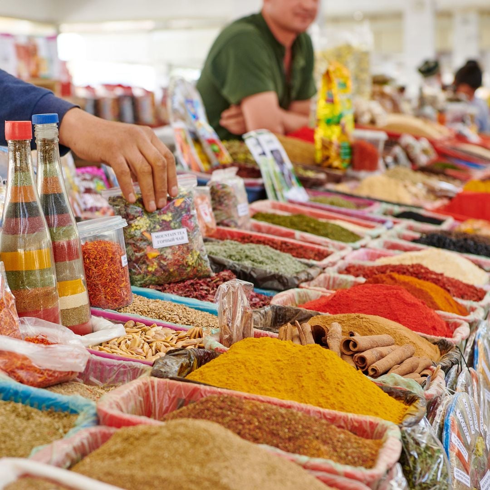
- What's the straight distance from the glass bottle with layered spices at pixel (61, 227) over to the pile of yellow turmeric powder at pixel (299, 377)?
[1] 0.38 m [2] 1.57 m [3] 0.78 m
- [1] 0.38 m
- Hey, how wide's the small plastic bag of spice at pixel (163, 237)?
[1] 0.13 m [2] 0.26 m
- [1] 0.13 m
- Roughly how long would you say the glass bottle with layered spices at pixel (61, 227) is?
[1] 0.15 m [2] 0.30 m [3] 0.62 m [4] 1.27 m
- [2] 0.30 m
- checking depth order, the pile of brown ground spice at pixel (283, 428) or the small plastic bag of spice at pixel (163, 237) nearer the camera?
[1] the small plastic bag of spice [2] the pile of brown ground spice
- [2] the pile of brown ground spice
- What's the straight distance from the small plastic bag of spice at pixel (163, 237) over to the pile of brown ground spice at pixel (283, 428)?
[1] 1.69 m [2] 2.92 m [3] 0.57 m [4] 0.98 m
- [3] 0.57 m
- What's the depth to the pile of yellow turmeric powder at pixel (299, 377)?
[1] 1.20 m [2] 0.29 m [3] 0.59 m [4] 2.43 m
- [1] 1.20 m
